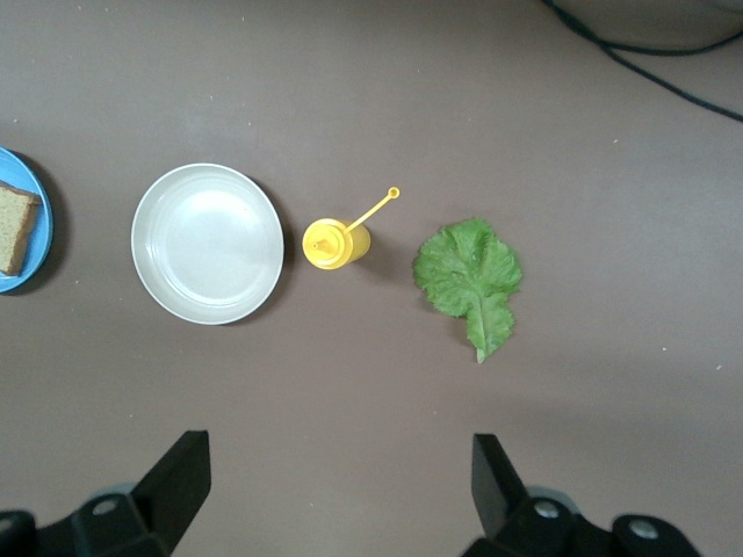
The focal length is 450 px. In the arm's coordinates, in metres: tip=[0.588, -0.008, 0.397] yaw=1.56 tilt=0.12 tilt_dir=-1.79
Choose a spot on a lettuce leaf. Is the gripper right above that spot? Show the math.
Lettuce leaf: pixel (466, 269)
Where the gripper would land: (400, 299)
Offset right in the image ≈ 0.077 m
Offset up in the image ≈ 0.038 m
Image right, in the arm's axes = (cos(yaw), sin(yaw)) = (cos(1.56), sin(1.56)) = (0.011, 1.000)
Image up, in the arm's axes = (-sin(yaw), cos(yaw)) = (-1.000, 0.011)
Move = offset right × image right + offset up × image up = 0.077 × (0.011, 1.000) + 0.038 × (-1.000, 0.011) = (-0.037, 0.077) m
Goal = tip + move = (0.588, -0.008) + (-0.037, 0.077) = (0.551, 0.069) m
Length of the move = √((-0.037)² + 0.077²) = 0.085 m
Lined up (within 0.02 m)? 0.085 ≥ 0.02, so no
